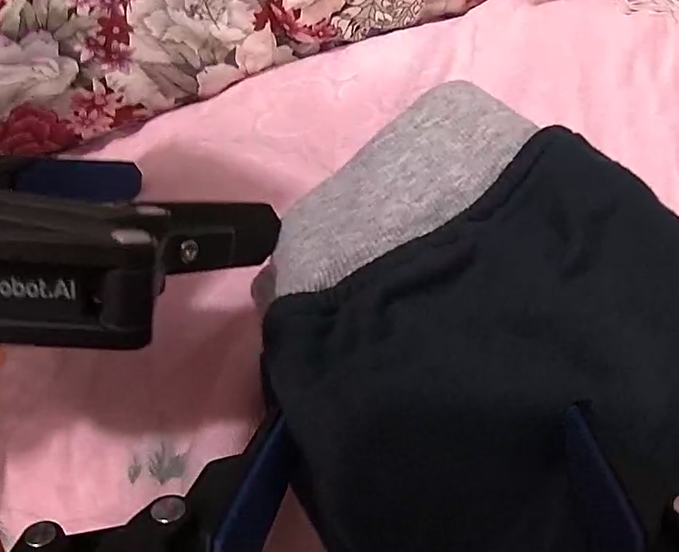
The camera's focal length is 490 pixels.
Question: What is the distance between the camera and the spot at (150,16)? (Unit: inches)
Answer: 8.3 inches

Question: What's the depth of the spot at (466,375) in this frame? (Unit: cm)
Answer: 10.9 centimetres

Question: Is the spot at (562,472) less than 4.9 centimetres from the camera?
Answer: Nope

